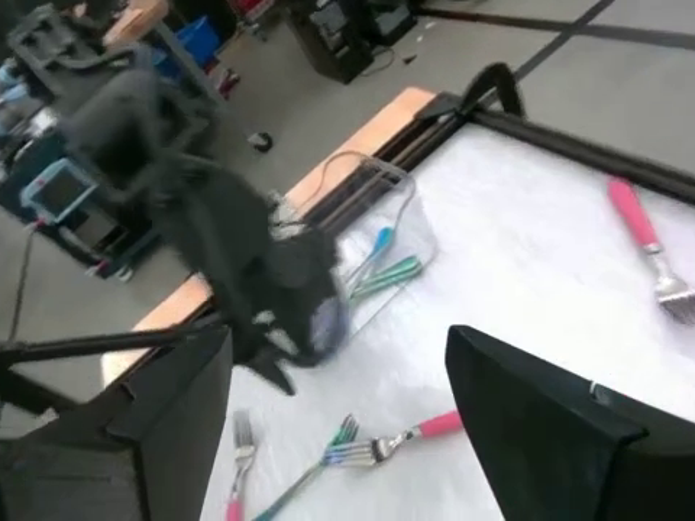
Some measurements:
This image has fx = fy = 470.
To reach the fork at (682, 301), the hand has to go right.
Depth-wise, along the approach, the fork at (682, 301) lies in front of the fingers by 26 centimetres.
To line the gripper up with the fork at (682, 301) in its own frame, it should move 32 centimetres right and 11 centimetres down.
